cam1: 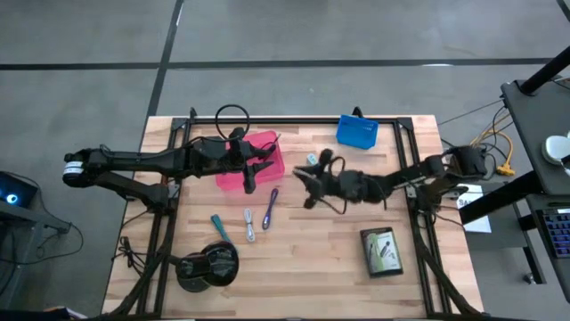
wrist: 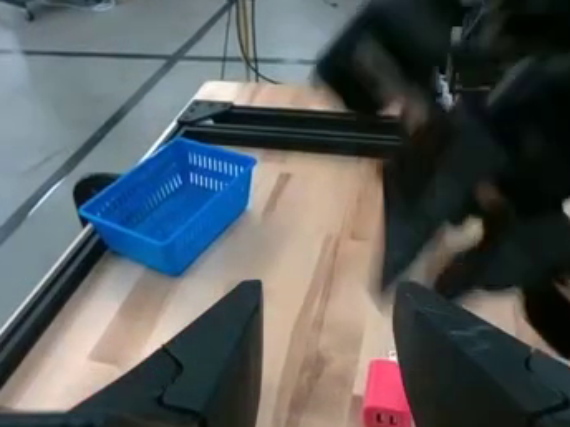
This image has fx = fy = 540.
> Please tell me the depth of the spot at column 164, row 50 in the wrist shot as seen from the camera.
~3.184 metres
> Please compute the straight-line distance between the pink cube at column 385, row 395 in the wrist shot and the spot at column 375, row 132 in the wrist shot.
~0.380 metres
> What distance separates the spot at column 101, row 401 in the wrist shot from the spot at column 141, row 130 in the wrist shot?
~2.515 metres
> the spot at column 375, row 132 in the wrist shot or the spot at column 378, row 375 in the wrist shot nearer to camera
the spot at column 378, row 375 in the wrist shot
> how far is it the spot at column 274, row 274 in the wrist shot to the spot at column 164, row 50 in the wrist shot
~2.955 metres
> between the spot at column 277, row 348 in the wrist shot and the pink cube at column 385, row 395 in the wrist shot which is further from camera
the spot at column 277, row 348 in the wrist shot
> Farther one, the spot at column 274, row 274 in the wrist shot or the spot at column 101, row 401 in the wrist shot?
the spot at column 274, row 274 in the wrist shot
